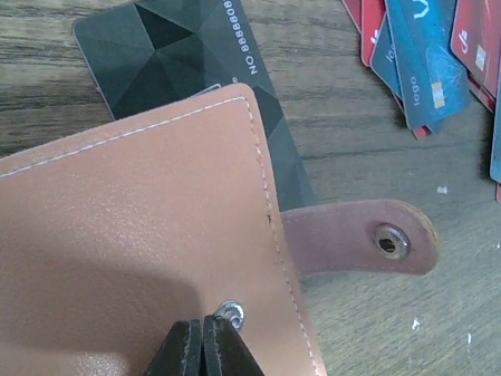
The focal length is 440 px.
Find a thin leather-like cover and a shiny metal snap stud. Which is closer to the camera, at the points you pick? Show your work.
Thin leather-like cover: at (107, 233), depth ≈ 8.7 cm
Shiny metal snap stud: at (392, 243), depth ≈ 11.1 cm
Depths: 8.7 < 11.1
Answer: thin leather-like cover
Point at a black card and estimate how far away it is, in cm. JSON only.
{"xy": [166, 48], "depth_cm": 11.7}
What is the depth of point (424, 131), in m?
0.186
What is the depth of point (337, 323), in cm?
15.4
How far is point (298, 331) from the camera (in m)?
0.117
